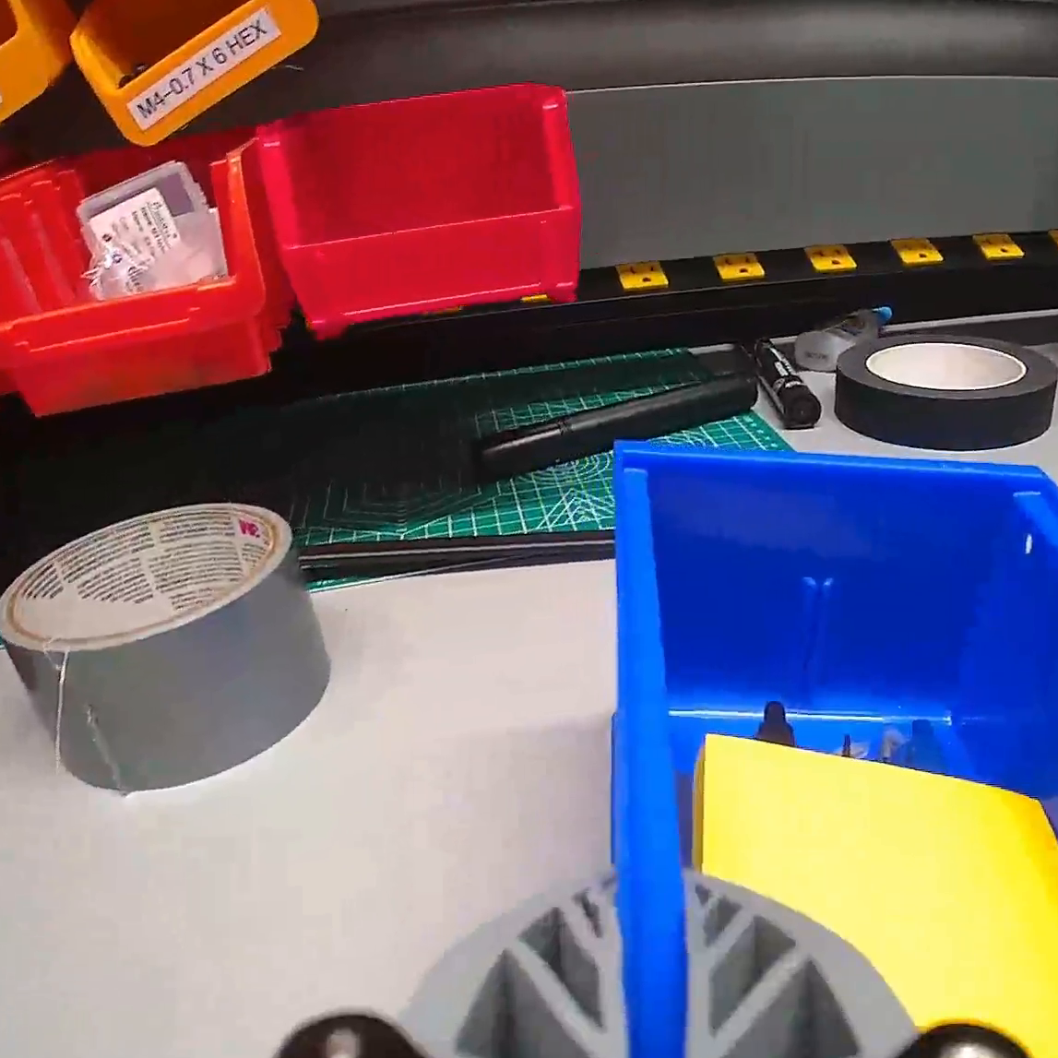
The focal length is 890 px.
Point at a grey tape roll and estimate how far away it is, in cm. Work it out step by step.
Location: (168, 649)
Edges: (29, 694), (310, 601)
Size in the image = √((310 - 29)² + (694 - 601)²) = 296 px
Real size ≈ 8.1 cm
Depth = focal length × real size / size in the image = 890 × 8.1 / 296 = 24.4 cm
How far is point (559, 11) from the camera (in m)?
0.407
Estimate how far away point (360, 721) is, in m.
0.268
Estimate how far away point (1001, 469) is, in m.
0.212
